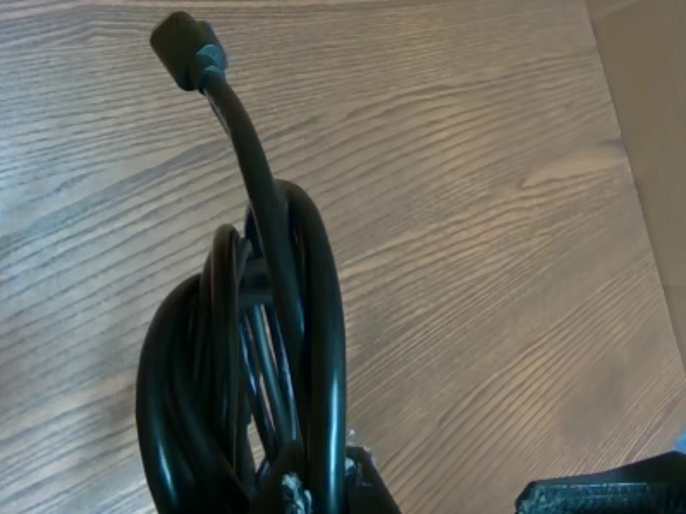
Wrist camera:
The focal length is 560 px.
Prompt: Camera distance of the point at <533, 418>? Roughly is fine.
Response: 59 centimetres

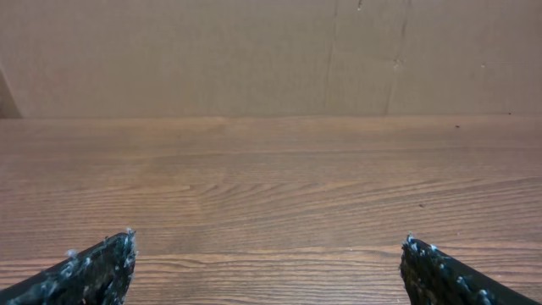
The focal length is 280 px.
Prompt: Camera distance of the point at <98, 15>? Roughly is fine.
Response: 51 centimetres

